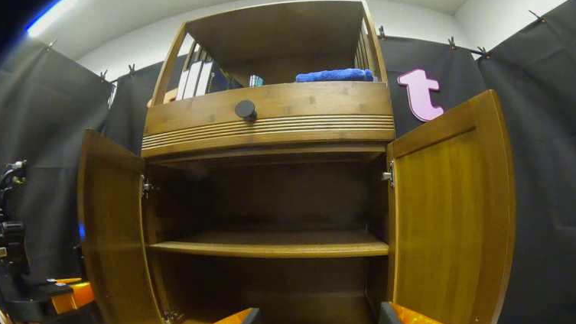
Q1. Point to a wooden shoe cabinet, then give the depth in cm. Not visible? Then just say can't see it.
A1. column 272, row 119, 49.7 cm

Q2. Estimate how far from the lens the spot at pixel column 171, row 215 is. Answer in cm. Answer in a sentence.
A2. It's about 59.2 cm away.

Q3. Tell me if the blue cloth is farther away than the spot at pixel column 198, row 73. Not visible? Then just say can't see it.
A3. no

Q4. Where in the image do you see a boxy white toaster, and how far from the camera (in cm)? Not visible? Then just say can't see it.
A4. can't see it

